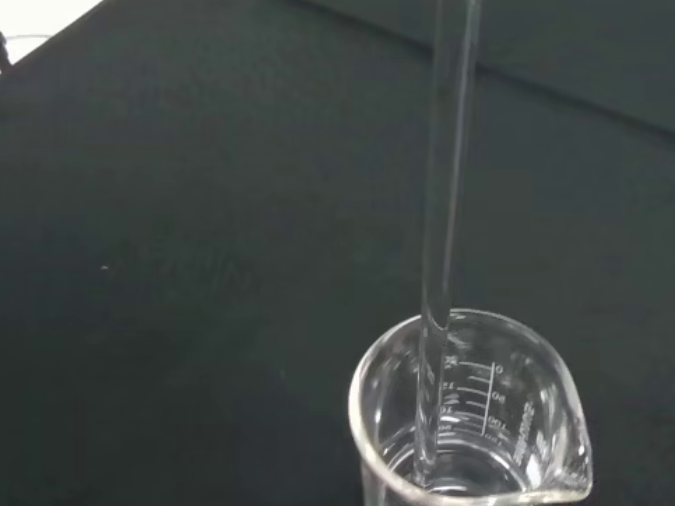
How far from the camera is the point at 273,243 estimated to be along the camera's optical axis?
0.423 meters

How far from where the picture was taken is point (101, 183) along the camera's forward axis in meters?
0.459

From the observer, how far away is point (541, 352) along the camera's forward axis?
0.851ft

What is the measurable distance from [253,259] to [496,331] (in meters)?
0.177

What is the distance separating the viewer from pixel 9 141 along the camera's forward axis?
0.486 meters

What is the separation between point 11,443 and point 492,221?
9.52 inches

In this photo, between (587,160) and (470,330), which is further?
(587,160)

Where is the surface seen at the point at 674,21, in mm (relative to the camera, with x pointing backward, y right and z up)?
(-519, 203, 139)

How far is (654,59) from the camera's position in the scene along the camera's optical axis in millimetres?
496

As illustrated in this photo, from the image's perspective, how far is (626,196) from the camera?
1.404 ft

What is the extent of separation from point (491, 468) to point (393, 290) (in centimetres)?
10.8

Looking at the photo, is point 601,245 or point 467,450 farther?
point 601,245

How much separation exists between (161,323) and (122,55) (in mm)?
211

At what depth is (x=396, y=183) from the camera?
1.459 ft

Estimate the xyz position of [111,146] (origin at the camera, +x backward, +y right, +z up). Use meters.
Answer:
(-0.479, -0.125, 0.059)

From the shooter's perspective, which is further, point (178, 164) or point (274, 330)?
point (178, 164)

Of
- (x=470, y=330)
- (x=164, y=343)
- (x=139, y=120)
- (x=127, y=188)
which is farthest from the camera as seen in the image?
(x=139, y=120)

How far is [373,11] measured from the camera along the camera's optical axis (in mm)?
546

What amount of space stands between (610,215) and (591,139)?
56 millimetres

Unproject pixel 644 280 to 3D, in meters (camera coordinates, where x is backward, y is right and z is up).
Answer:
(-0.393, 0.142, -0.013)

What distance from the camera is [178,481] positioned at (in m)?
0.343

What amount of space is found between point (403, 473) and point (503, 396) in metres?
0.055

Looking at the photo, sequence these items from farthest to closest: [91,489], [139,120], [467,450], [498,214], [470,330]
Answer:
[139,120] → [498,214] → [91,489] → [467,450] → [470,330]
